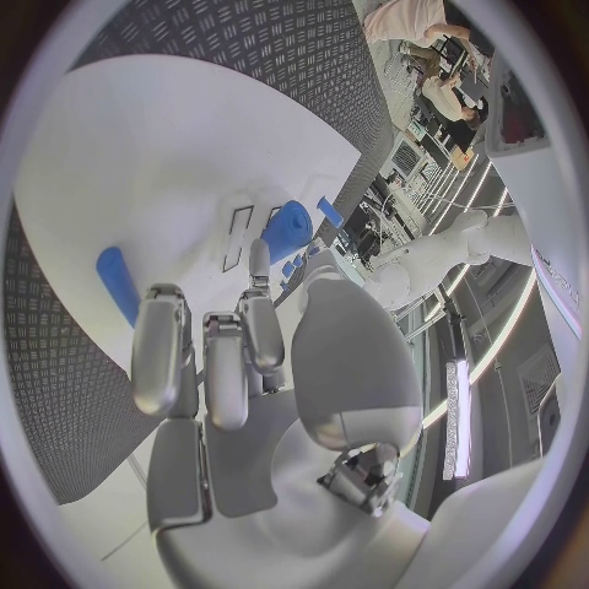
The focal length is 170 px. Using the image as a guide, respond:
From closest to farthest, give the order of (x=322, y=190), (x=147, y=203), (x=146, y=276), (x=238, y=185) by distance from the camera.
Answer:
(x=147, y=203), (x=146, y=276), (x=238, y=185), (x=322, y=190)

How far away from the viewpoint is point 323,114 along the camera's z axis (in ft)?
0.380

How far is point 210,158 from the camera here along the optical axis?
7.5 centimetres

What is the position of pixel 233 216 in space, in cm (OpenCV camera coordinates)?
(-3.9, -4.3, 10.6)

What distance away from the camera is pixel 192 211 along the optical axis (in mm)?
88

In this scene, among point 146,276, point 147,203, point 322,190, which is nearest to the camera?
point 147,203

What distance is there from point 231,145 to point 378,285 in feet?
1.062

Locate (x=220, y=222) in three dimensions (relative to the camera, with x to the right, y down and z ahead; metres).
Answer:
(-0.053, -0.043, 0.115)

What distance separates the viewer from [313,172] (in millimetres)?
172

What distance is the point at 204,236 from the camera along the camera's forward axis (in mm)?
110

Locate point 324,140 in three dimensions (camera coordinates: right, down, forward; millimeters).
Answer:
(38, -131, 144)

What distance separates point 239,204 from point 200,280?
6.9 centimetres

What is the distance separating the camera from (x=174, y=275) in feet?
0.349

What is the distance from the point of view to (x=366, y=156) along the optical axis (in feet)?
0.913

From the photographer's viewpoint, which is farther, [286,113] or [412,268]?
[412,268]

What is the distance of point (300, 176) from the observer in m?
0.158

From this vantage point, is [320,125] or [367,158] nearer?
[320,125]

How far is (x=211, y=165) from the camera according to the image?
0.079 metres

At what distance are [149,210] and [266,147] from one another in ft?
0.278

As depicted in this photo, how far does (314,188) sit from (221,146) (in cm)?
15.2

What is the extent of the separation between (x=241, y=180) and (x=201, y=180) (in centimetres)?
3.2

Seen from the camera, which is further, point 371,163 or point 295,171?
point 371,163

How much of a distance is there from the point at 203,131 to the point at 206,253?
78 mm
